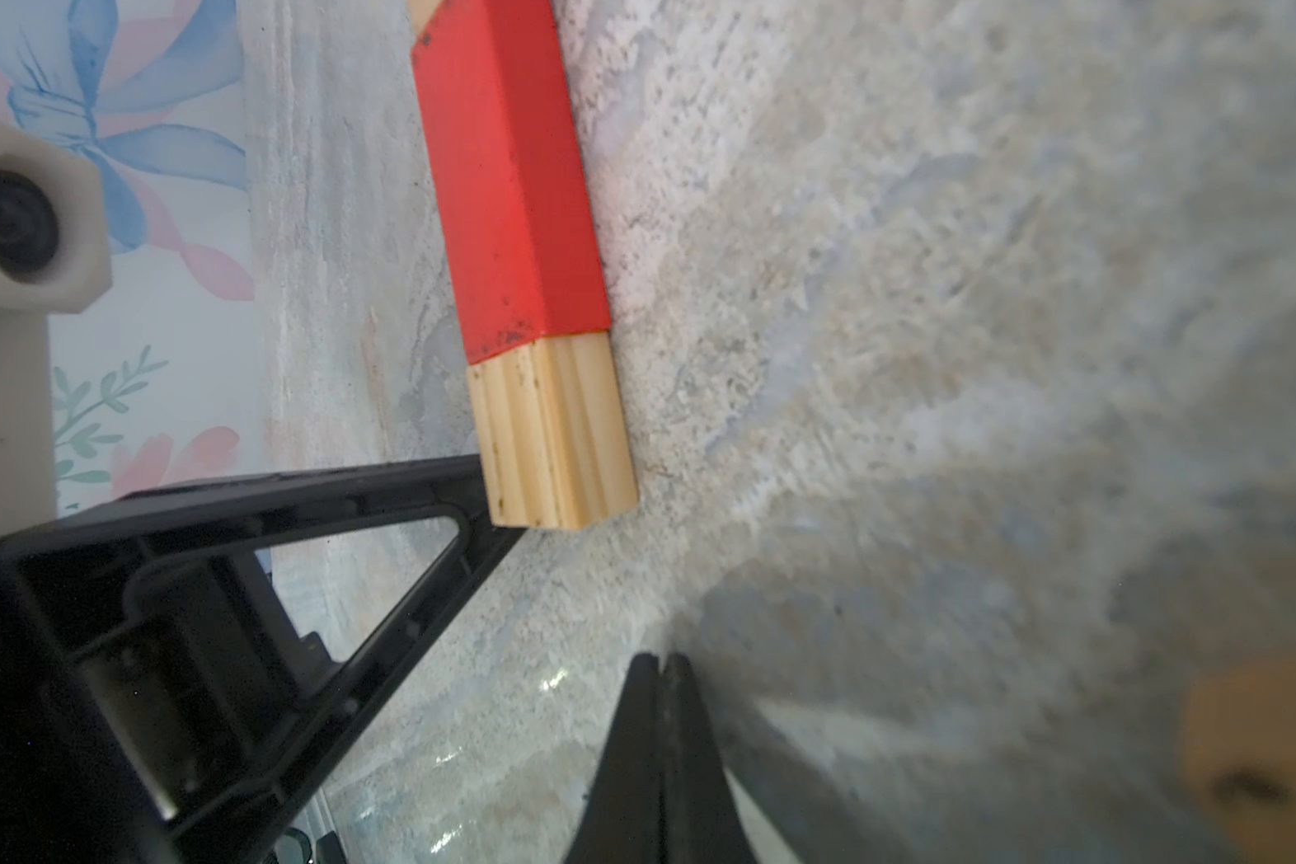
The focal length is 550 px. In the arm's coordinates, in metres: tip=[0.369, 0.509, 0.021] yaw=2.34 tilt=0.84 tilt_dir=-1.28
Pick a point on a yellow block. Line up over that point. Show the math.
Yellow block: at (545, 392)
Where the gripper would land: (681, 677)
Gap right in the image: about -0.016 m
Gap up in the image: about 0.046 m
Image right, in the arm's axes = (cos(yaw), sin(yaw)) = (cos(2.34), sin(2.34)) = (-0.696, 0.718)
Image up, in the arm's axes = (-sin(yaw), cos(yaw)) = (-0.718, -0.696)
Move = gap right * image right + gap up * image up = -0.016 * (-0.696, 0.718) + 0.046 * (-0.718, -0.696) = (-0.022, -0.044) m
New position = tip + move = (0.369, 0.509) + (-0.022, -0.044) = (0.347, 0.465) m
Length of the move = sqrt((-0.022)^2 + (-0.044)^2) = 0.049 m
Lined up already (within 0.02 m)? 0.049 >= 0.02, so no
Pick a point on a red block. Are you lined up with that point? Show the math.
Red block: at (484, 54)
Where the gripper would land: (681, 677)
Gap right in the image: about -0.028 m
Gap up in the image: about 0.099 m
Image right, in the arm's axes = (cos(yaw), sin(yaw)) = (cos(2.34), sin(2.34)) = (-0.696, 0.718)
Image up, in the arm's axes = (-sin(yaw), cos(yaw)) = (-0.718, -0.696)
Move = gap right * image right + gap up * image up = -0.028 * (-0.696, 0.718) + 0.099 * (-0.718, -0.696) = (-0.052, -0.089) m
New position = tip + move = (0.369, 0.509) + (-0.052, -0.089) = (0.317, 0.420) m
Length of the move = sqrt((-0.052)^2 + (-0.089)^2) = 0.103 m
Lined up (within 0.02 m)? 0.103 >= 0.02, so no
